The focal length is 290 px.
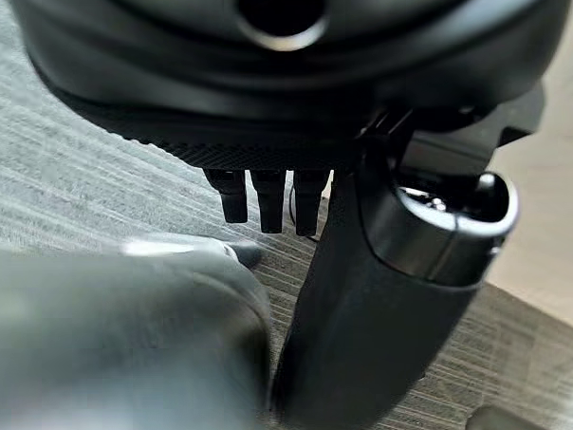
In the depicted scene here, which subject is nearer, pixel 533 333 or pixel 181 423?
pixel 181 423

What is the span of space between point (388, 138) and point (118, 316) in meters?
0.130

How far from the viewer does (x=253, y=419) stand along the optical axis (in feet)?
0.399

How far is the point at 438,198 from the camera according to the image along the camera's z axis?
6.8 centimetres

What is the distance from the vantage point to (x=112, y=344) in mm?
121

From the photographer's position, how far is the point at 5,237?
526 millimetres

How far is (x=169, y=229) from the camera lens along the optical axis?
0.593 m

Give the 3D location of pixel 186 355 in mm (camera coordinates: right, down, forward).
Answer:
(-42, 59, 121)

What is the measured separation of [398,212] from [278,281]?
1.957 feet

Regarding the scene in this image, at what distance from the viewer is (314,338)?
3.77 inches

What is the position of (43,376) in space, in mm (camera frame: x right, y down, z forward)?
(-74, 49, 89)

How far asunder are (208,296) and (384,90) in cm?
12.7

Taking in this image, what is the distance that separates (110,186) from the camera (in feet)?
1.877

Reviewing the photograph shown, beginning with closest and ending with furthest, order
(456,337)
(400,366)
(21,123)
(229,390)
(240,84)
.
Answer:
(240,84) → (400,366) → (229,390) → (21,123) → (456,337)

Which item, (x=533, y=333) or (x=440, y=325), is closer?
(x=440, y=325)

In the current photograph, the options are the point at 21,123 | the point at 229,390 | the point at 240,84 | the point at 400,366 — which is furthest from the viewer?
the point at 21,123

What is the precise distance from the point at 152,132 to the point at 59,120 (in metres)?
0.647

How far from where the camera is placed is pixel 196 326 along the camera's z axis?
13.6 cm

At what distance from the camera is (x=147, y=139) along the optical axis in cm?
7.1

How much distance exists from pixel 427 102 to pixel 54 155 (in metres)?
0.678

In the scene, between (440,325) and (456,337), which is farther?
(456,337)

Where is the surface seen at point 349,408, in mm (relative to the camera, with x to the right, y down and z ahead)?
(22, 68, 98)

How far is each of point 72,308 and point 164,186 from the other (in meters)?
0.508
